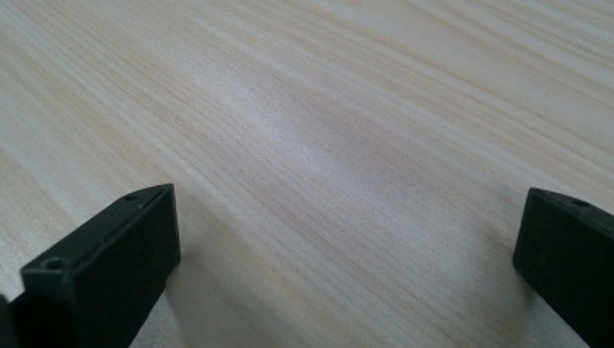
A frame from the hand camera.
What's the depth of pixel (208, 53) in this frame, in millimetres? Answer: 133 millimeters.
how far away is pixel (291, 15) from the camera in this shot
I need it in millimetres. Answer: 142 millimeters.
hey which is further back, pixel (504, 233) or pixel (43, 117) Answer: Pixel (43, 117).
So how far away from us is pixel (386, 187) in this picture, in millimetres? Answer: 107 millimeters.
